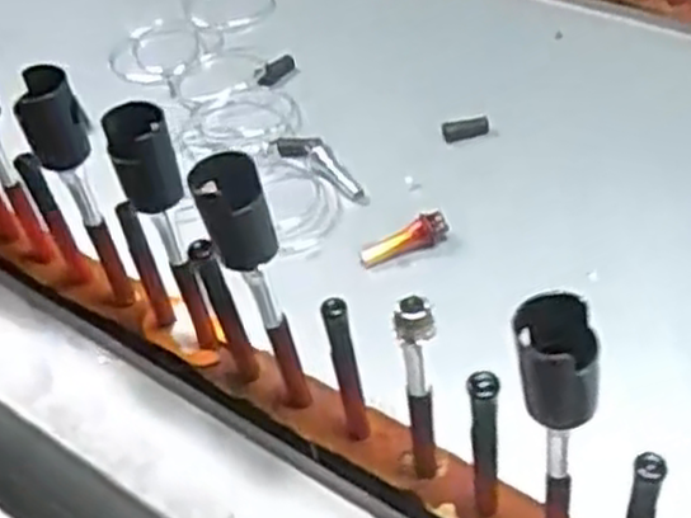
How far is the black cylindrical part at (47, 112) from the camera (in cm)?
69.3
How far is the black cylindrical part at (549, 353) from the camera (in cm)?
49.8
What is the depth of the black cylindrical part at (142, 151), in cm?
65.0
